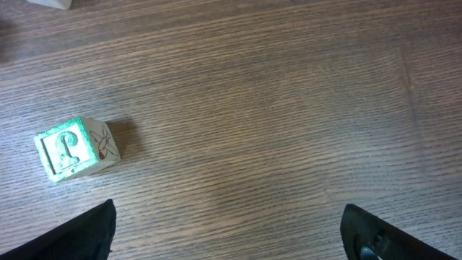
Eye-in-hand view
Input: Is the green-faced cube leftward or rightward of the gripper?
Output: left
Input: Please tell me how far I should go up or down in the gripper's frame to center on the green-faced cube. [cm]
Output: up: 0.7
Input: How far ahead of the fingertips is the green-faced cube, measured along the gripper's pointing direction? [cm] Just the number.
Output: 4.5
